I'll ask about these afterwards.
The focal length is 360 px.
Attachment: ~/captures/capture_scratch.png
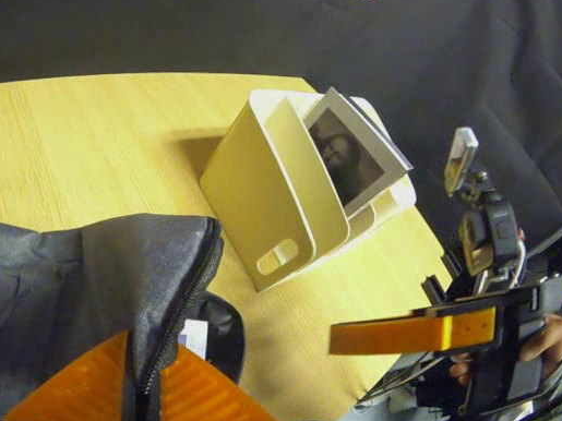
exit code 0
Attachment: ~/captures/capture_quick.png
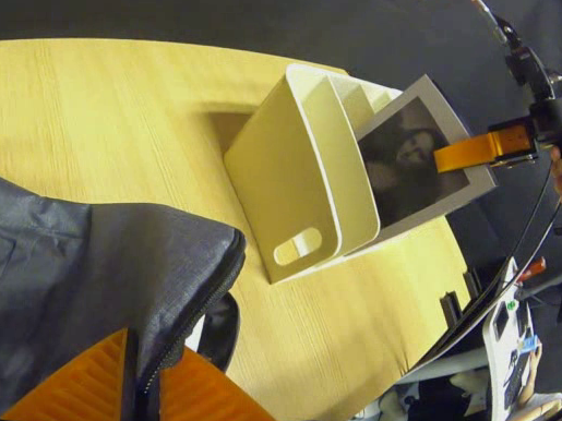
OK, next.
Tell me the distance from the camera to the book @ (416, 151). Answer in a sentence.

By my estimate, the book @ (416, 151) is 43.0 centimetres from the camera.

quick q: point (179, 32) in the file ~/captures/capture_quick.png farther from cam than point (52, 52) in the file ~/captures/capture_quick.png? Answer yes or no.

yes

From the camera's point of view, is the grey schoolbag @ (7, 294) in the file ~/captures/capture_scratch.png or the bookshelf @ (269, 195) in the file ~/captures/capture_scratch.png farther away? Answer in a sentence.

As for the bookshelf @ (269, 195) in the file ~/captures/capture_scratch.png and the grey schoolbag @ (7, 294) in the file ~/captures/capture_scratch.png, the farther away is the bookshelf.

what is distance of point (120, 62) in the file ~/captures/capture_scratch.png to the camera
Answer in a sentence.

The z-distance from the camera to point (120, 62) in the file ~/captures/capture_scratch.png is 57.9 centimetres.

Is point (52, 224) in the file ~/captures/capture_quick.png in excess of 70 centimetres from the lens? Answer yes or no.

no

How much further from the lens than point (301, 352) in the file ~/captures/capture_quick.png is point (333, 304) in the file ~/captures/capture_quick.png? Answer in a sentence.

Behind point (301, 352) in the file ~/captures/capture_quick.png, at a greater camera distance, sits point (333, 304) in the file ~/captures/capture_quick.png, by 7.5 centimetres.

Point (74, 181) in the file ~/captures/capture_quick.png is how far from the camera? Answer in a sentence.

The z-distance from the camera to point (74, 181) in the file ~/captures/capture_quick.png is 37.2 centimetres.

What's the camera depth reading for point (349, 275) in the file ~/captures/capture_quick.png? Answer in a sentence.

Seen from the camera, point (349, 275) in the file ~/captures/capture_quick.png lies at a depth of 58.9 centimetres.

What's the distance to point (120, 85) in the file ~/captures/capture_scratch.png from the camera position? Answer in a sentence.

Point (120, 85) in the file ~/captures/capture_scratch.png has a depth from the camera of 59.9 centimetres.

